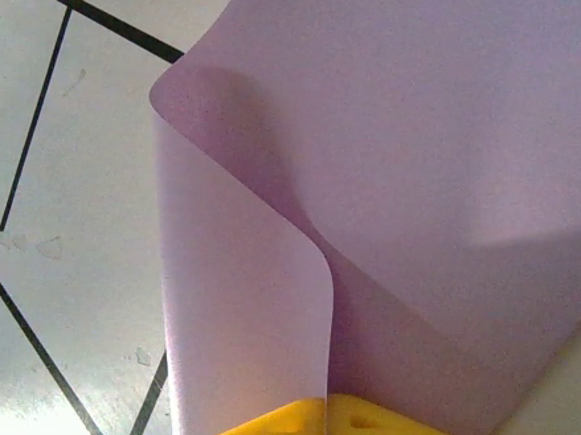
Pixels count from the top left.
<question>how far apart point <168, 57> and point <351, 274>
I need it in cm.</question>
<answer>Approximately 7.8 centimeters.</answer>
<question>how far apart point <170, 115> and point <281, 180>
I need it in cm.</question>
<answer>Approximately 4.0 centimeters.</answer>
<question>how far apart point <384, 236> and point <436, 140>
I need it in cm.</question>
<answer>Approximately 1.8 centimeters.</answer>
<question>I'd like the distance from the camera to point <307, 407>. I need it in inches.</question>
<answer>Approximately 3.3 inches.</answer>
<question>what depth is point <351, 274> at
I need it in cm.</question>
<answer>Approximately 9.4 centimeters.</answer>
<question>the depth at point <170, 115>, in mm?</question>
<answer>Approximately 130 millimeters.</answer>
